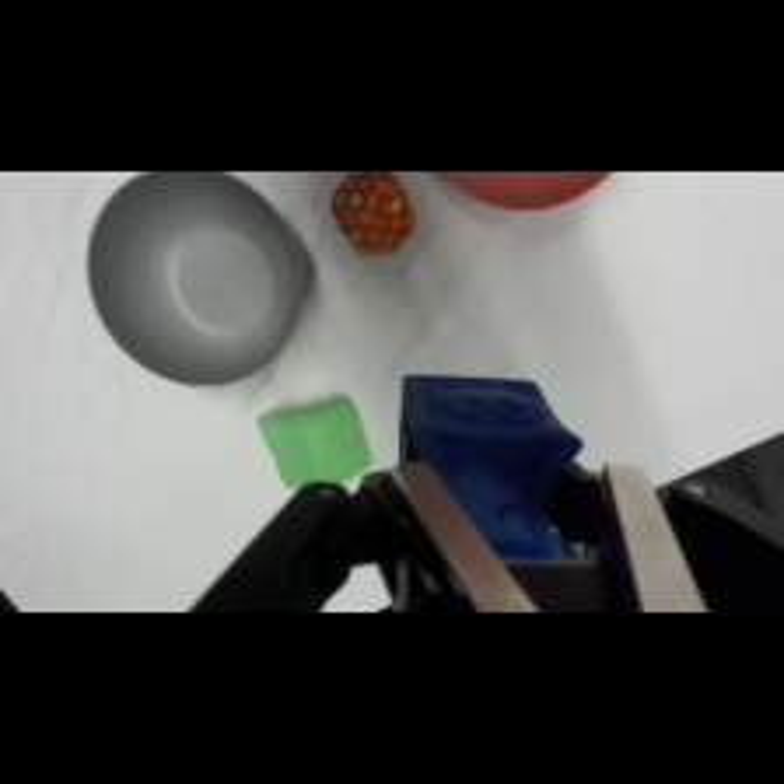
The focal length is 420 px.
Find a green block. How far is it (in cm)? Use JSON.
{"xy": [323, 442], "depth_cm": 39.7}
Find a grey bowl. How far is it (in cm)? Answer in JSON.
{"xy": [194, 274], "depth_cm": 39.8}
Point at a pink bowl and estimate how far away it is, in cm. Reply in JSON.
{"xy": [498, 190], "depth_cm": 36.4}
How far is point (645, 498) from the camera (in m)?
0.098
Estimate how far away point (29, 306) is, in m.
0.409
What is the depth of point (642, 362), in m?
0.418
